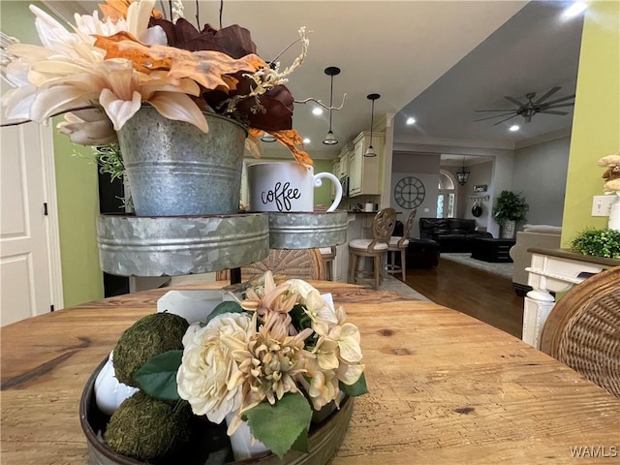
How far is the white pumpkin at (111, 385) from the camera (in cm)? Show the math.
Endpoints: (109, 353), (136, 392)
Actual span ~ 5.5 cm
Span in pixels = sqrt((136 - 109)**2 + (392 - 353)**2) = 47 px
Focal length ~ 270 px
Distance from the camera = focal length * actual span / span in pixels = 270 * 5.5 / 47 = 31.6 cm
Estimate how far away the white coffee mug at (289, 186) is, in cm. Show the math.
Endpoints: (248, 187), (342, 187)
Actual span ~ 15.8 cm
Span in pixels = 342 - 248 = 94 px
Distance from the camera = focal length * actual span / span in pixels = 270 * 15.8 / 94 = 45.4 cm
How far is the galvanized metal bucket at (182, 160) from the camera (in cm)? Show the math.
Endpoints: (118, 144), (245, 144)
Actual span ~ 14.4 cm
Span in pixels = 245 - 118 = 127 px
Distance from the camera = focal length * actual span / span in pixels = 270 * 14.4 / 127 = 30.6 cm
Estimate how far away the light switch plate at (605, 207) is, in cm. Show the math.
Endpoints: (592, 199), (616, 198)
Actual span ~ 11.8 cm
Span in pixels = sqrt((616 - 592)**2 + (199 - 198)**2) = 24 px
Distance from the camera = focal length * actual span / span in pixels = 270 * 11.8 / 24 = 132.8 cm
